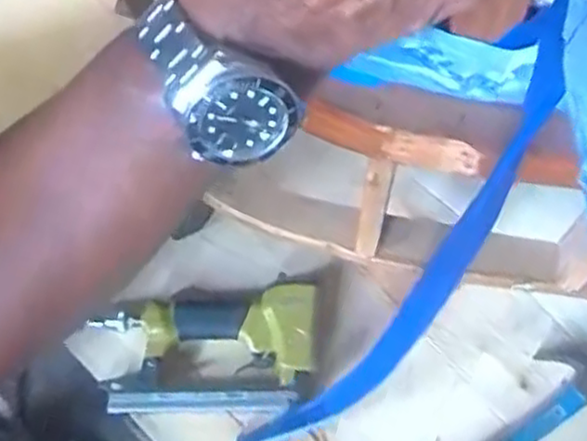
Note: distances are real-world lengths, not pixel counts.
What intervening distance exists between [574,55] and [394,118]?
8.38 inches

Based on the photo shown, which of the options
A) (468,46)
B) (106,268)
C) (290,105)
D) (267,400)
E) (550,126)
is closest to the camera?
(290,105)

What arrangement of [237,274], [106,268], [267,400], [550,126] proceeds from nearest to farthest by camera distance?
1. [106,268]
2. [550,126]
3. [267,400]
4. [237,274]

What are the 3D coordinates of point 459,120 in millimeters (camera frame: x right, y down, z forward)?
(98, -59, 421)

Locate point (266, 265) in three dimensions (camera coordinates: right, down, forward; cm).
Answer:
(-2.8, 4.7, 74.2)

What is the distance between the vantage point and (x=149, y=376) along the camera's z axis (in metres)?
0.682

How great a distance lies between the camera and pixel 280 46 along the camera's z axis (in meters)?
0.237

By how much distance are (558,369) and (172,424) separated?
0.391 meters

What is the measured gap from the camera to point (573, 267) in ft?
1.954

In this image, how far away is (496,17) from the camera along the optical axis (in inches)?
12.88

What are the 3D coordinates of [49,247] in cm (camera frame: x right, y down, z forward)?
(-8.9, 1.0, 26.2)

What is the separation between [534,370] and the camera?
28.46 inches

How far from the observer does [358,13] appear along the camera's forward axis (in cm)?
23.0

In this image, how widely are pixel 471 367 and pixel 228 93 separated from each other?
0.570m

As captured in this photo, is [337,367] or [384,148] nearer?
[384,148]

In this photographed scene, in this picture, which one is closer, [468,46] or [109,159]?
[109,159]

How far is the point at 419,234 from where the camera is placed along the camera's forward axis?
0.609 metres

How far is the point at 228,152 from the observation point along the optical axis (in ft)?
0.811

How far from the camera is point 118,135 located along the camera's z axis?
0.248m

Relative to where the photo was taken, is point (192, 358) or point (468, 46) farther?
point (192, 358)

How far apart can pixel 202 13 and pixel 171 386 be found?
50.0 cm

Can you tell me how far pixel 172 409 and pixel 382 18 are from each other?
0.513m

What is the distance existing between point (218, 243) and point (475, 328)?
0.284m
